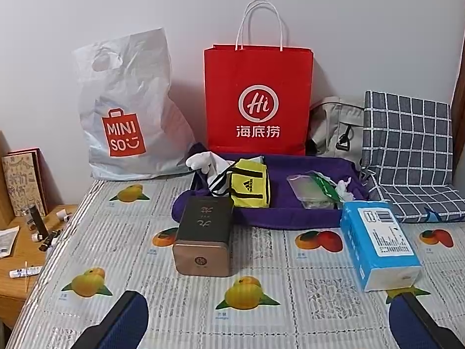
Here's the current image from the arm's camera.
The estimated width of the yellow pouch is 75mm.
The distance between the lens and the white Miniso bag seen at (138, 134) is 551mm.
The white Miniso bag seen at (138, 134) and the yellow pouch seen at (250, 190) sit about 252mm from each other.
